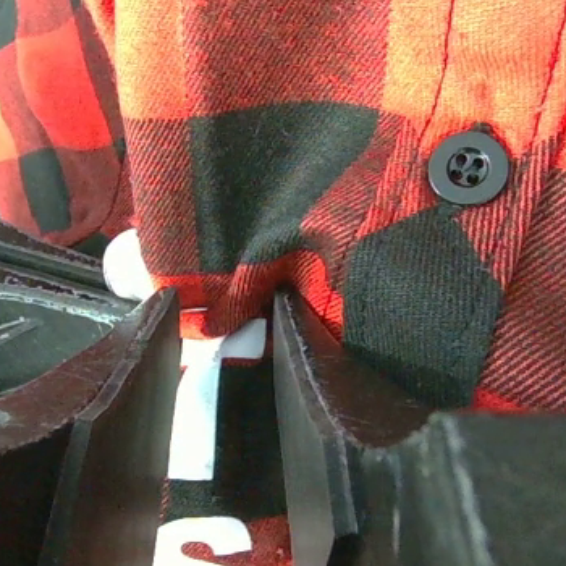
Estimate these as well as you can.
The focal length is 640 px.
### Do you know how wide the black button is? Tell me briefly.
The black button: about 0.5 inches.

